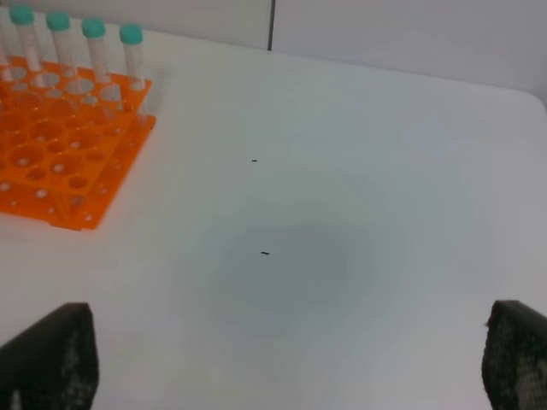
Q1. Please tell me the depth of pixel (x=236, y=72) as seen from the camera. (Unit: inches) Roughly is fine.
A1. Roughly 26 inches.

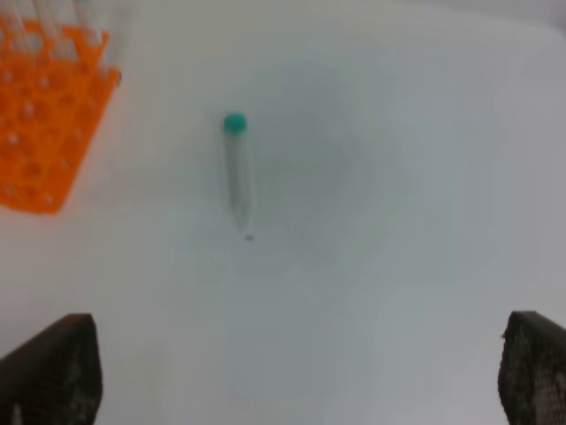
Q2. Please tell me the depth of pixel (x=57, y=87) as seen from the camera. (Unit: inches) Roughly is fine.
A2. Roughly 18 inches.

